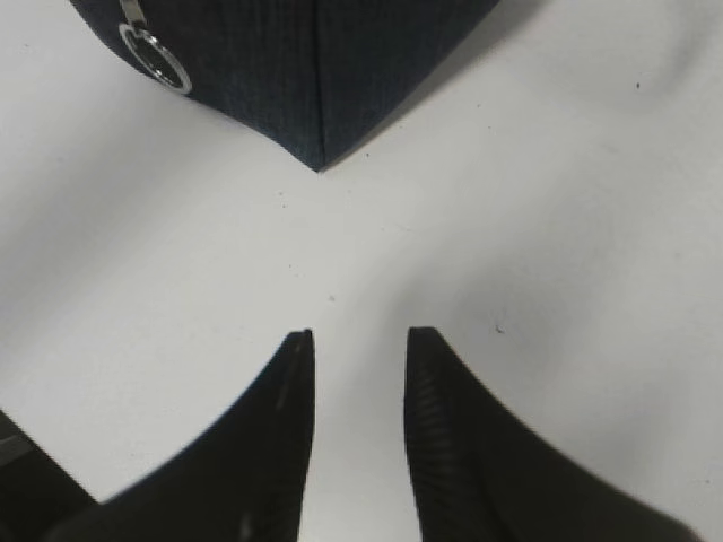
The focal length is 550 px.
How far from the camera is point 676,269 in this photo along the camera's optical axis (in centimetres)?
24.0

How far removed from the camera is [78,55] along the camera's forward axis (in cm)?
27.7

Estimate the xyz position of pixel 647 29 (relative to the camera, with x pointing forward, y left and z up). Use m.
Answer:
(0.280, -0.142, 0.111)

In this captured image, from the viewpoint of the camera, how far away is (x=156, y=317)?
23.6 centimetres

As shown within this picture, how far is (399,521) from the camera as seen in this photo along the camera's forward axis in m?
0.211

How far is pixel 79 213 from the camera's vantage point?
0.251 meters

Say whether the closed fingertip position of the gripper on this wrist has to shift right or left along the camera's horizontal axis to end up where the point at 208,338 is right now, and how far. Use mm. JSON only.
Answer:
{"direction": "left", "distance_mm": 64}

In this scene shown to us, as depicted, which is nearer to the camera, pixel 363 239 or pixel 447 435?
pixel 447 435

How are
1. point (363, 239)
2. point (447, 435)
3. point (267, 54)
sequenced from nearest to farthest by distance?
point (447, 435), point (267, 54), point (363, 239)

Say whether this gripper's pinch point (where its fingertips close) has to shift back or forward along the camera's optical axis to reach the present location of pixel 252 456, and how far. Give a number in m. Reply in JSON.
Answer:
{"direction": "back", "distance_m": 0.048}

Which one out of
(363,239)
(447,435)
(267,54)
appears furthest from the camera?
(363,239)

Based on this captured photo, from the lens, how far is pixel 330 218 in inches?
9.83

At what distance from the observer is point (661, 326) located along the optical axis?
0.232 meters

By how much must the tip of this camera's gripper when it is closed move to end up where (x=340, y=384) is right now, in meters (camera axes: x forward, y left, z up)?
(0.106, 0.008, -0.029)

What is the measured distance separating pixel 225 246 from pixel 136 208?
0.148ft

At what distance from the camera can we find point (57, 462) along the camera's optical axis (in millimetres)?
218

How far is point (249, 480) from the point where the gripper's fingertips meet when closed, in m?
0.055

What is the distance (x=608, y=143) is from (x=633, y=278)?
6.5cm

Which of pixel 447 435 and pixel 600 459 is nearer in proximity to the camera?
pixel 447 435

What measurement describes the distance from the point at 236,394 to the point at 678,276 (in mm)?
193

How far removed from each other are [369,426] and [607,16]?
0.233 m

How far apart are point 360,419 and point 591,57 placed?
20.6 cm

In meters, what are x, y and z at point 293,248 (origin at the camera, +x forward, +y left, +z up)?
(0.245, 0.031, 0.001)

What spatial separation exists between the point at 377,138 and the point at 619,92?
0.390 feet

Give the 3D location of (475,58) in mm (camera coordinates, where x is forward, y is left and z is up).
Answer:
(276, -55, 95)

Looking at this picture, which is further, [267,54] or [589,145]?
[589,145]

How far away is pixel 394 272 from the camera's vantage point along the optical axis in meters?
0.241
